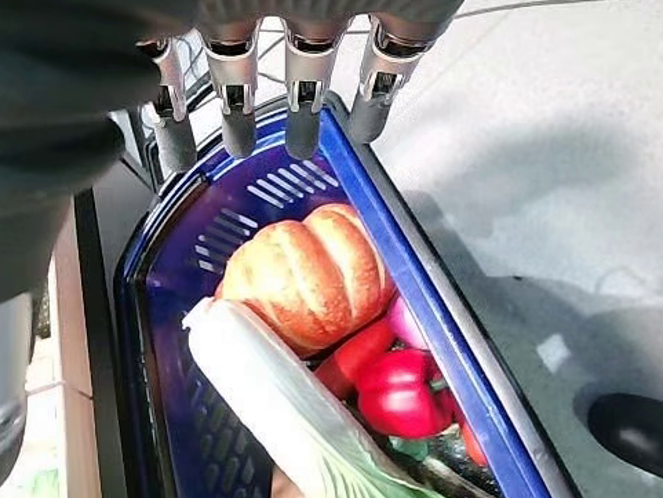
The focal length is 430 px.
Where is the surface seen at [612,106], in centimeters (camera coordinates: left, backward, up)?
(-35.2, -62.6, 18.1)

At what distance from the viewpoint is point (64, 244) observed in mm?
410

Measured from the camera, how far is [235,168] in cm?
44.6

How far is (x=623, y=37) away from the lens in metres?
0.638

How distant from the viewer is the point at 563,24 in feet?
2.190

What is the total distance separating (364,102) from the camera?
0.506 feet

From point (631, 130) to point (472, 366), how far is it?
49.2 centimetres

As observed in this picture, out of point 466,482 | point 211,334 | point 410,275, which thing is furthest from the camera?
point 466,482

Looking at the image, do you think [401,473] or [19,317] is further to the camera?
[401,473]

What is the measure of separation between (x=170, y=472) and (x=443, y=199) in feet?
1.653

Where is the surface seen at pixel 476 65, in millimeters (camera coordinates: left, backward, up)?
(-211, -703, 274)

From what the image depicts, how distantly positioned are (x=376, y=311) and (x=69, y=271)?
306mm

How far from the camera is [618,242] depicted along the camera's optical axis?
0.590 metres

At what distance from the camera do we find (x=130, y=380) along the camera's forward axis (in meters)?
0.393

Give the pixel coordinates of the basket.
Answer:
(401, 258)

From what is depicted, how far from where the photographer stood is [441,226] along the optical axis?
2.184ft

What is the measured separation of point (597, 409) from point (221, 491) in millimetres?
422

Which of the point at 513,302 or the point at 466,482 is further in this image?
the point at 513,302
